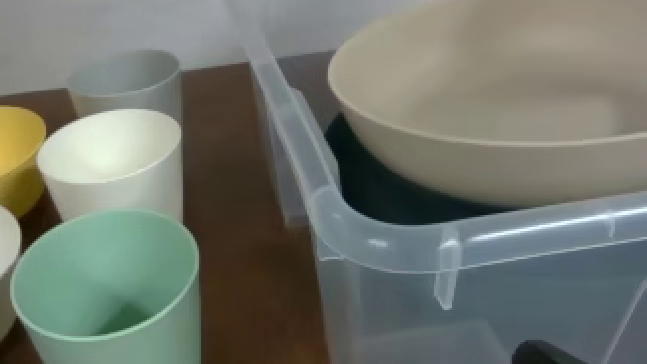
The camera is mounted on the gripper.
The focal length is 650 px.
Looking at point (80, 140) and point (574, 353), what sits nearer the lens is point (574, 353).
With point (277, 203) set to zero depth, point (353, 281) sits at -23 centimeters.
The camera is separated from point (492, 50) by 37 centimeters.
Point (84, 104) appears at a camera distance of 38 centimeters.
